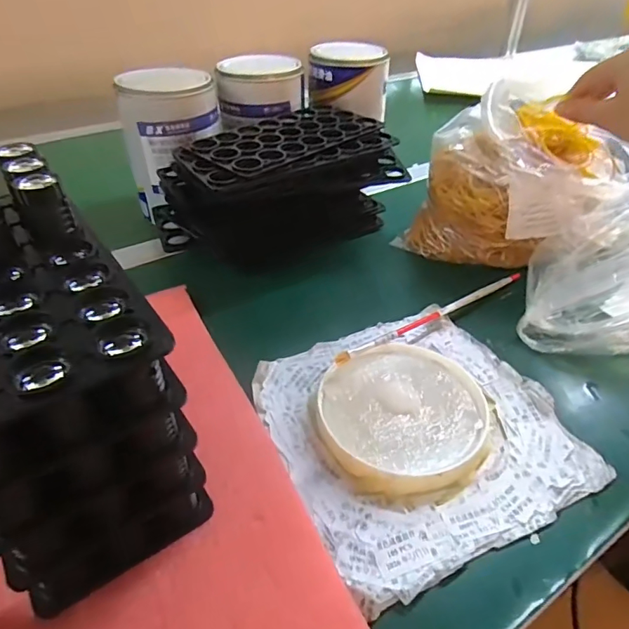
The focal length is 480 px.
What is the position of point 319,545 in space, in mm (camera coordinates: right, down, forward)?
(3, 131, 271)

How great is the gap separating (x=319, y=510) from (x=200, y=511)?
0.238ft

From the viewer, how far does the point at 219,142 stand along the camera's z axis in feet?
1.505

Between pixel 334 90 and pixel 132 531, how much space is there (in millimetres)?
556

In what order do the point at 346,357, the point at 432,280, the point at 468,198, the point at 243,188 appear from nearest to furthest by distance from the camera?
the point at 346,357
the point at 243,188
the point at 468,198
the point at 432,280

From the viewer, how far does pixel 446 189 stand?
478 millimetres

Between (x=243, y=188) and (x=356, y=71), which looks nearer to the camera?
(x=243, y=188)

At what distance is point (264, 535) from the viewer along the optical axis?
27.4 centimetres

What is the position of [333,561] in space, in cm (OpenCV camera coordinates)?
(1.1, 14.0, 26.9)

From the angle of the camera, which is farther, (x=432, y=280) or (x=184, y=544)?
(x=432, y=280)

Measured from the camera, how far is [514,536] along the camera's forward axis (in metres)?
0.283

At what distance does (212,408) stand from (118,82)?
36.9 centimetres

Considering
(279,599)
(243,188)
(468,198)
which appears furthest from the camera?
(468,198)

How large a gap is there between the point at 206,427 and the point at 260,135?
0.297 m

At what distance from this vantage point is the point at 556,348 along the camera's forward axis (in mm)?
402

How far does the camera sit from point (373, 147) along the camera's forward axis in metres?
0.475

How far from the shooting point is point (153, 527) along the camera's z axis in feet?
0.857

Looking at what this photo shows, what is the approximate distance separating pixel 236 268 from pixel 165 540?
0.869ft

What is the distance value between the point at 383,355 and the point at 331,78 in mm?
401

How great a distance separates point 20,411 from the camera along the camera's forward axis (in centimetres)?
18.1

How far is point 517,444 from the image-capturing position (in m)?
0.333

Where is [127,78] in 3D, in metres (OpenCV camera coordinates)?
(-0.196, -0.247, 0.498)

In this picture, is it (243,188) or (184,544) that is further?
(243,188)
